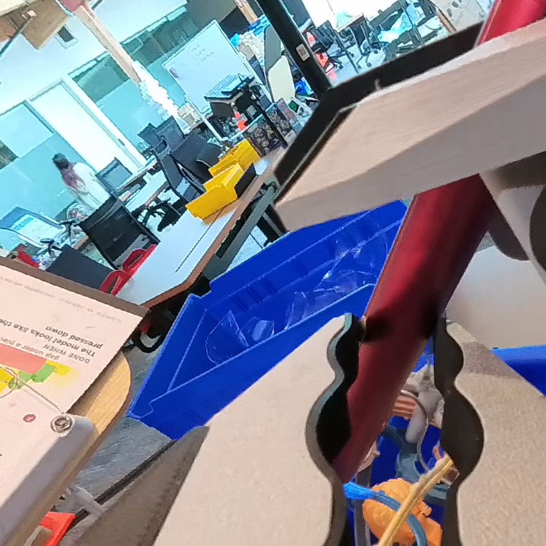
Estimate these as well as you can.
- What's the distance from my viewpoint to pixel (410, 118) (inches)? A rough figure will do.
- 4 in
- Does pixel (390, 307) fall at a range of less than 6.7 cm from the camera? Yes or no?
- no
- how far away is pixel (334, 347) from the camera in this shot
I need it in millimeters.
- 117 mm
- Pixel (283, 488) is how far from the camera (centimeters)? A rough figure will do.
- 8 cm
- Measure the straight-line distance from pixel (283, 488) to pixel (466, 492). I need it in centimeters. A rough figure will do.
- 3 cm
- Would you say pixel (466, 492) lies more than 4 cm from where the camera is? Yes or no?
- yes
